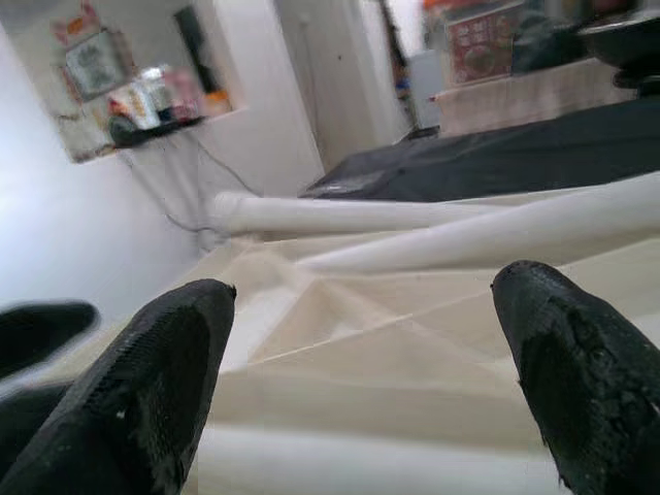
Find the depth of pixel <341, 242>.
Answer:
Depth: 28.9 cm.
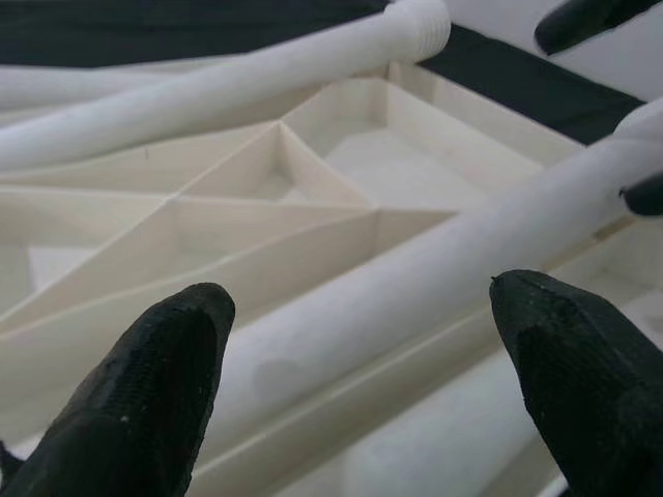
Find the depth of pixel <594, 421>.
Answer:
Depth: 6.3 cm.
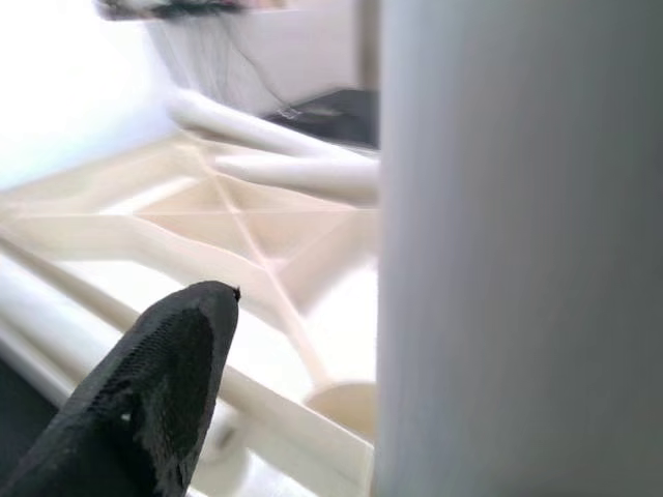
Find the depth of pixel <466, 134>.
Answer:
Depth: 8.7 cm.
